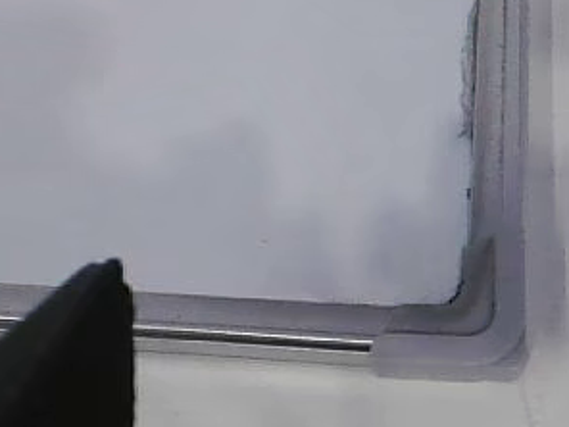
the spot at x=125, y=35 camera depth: 375 millimeters
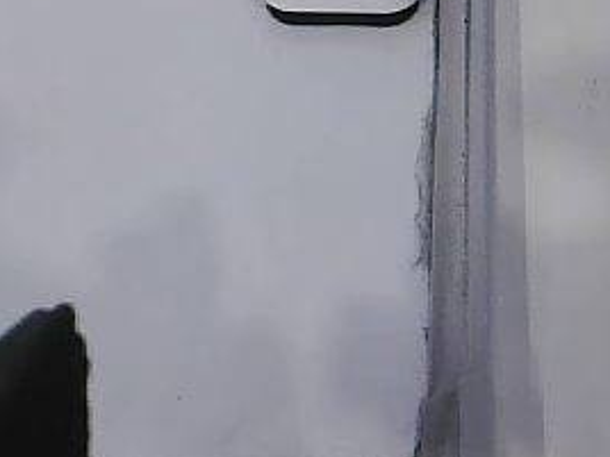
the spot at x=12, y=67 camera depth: 389 millimeters
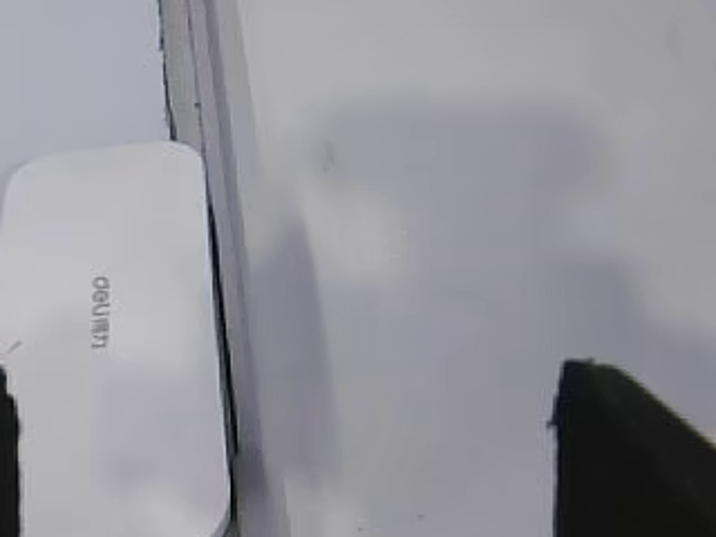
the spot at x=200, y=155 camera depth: 368 millimeters
